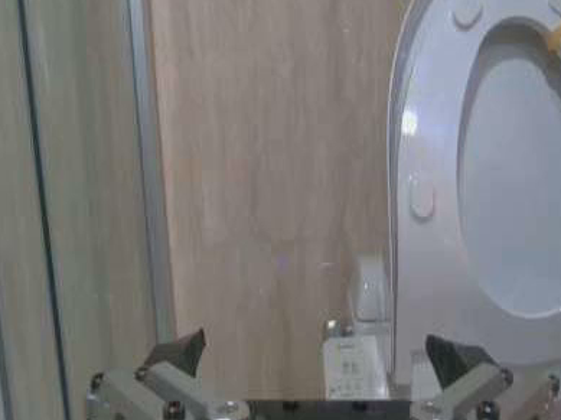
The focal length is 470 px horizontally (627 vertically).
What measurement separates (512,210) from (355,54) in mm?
399

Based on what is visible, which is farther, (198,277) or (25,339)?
(198,277)

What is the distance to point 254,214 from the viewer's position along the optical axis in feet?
3.24

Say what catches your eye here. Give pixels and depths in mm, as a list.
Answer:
- raised lid (532,195): 663 mm

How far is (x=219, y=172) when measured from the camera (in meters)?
0.98

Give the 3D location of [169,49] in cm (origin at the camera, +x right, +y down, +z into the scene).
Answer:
(-22.6, -24.5, 95.8)

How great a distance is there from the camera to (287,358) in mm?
1023

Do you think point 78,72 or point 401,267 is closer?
point 401,267

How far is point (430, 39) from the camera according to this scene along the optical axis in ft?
2.10

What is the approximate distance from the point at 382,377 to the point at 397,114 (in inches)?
11.62

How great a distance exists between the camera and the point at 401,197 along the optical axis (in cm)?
61.1

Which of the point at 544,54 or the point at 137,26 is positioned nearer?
the point at 544,54

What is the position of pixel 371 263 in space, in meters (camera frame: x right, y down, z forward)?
(0.169, 0.074, 0.864)

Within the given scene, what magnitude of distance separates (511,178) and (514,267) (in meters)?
0.10

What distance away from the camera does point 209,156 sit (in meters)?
0.98

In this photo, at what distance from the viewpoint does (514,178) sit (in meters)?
0.67

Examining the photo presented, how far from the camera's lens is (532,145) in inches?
26.09

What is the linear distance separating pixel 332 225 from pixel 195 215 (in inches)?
11.35
